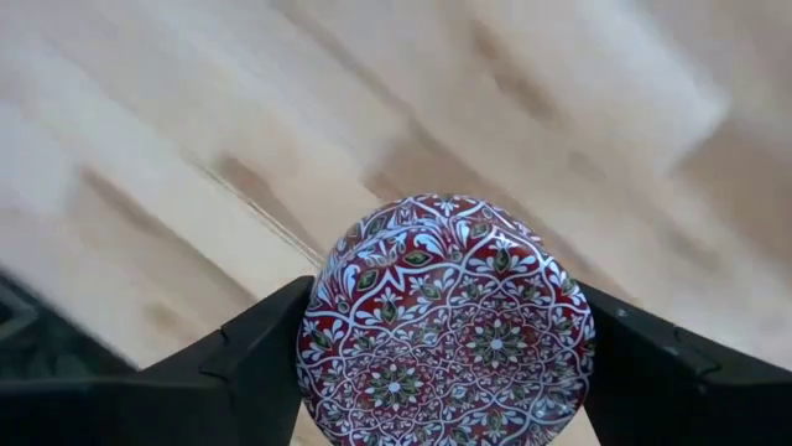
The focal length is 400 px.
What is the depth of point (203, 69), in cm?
17.7
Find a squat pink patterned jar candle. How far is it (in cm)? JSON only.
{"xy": [447, 338], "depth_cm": 8.1}
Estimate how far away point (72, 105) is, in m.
0.193
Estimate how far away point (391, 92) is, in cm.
16.4
